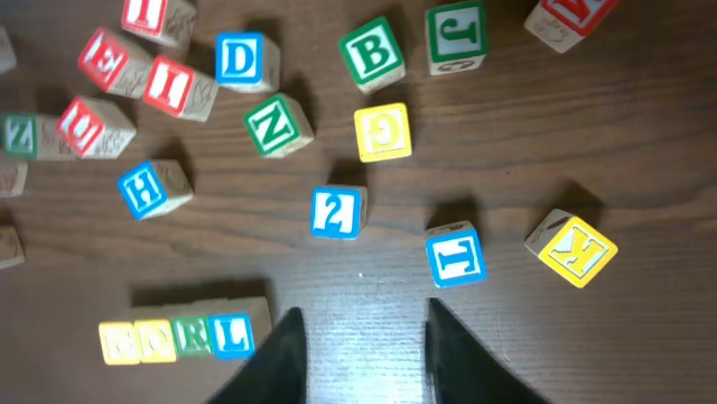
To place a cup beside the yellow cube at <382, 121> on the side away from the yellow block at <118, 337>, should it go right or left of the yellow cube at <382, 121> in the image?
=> right
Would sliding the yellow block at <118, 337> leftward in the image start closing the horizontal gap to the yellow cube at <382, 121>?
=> no
